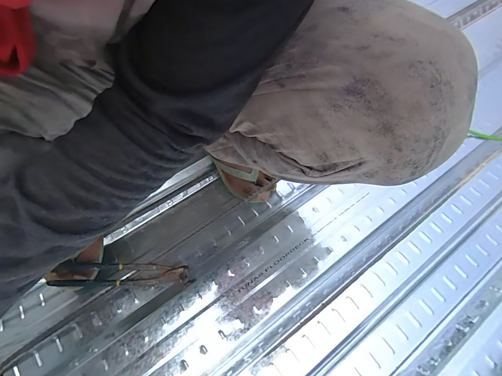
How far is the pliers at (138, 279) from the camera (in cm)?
48.6
